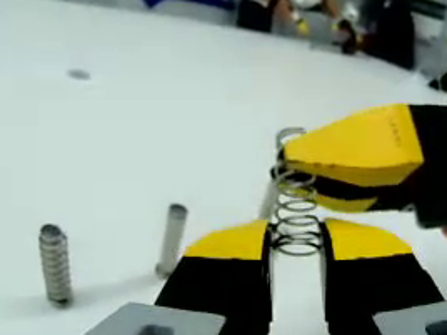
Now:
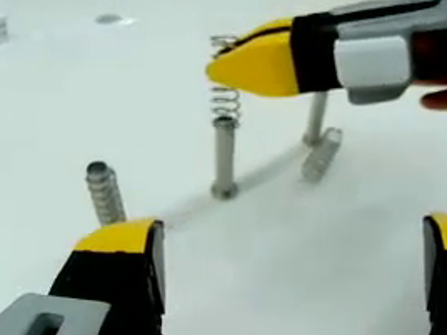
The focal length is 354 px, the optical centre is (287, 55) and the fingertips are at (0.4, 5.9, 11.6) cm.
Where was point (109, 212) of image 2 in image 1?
[57, 276]
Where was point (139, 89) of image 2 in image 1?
[99, 156]
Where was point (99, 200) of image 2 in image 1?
[48, 261]
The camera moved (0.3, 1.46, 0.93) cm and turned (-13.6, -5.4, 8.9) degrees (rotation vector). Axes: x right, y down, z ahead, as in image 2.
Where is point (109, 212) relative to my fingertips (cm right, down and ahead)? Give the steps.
Match in image 1: (57, 276)
Lens distortion: too large to triangulate
Depth by eye: about 14.8 cm
Right of the camera: about -8.9 cm
Down from the camera: about 7.8 cm
From the fingertips = (right, down, depth) - fingertips = (-8.9, 7.8, 14.8) - (0.4, 5.9, 11.6) = (-9.3, 1.9, 3.2) cm
Would the fingertips close on that exact spot? no
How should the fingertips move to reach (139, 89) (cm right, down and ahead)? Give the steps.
Match in image 1: (99, 156)
Lens distortion: too large to triangulate
Depth by eye: about 31.4 cm
Right of the camera: about -14.0 cm
Down from the camera: about 3.2 cm
From the fingertips = (right, down, depth) - fingertips = (-14.0, 3.2, 31.4) - (0.4, 5.9, 11.6) = (-14.4, -2.7, 19.8) cm
Would the fingertips close on that exact spot? no
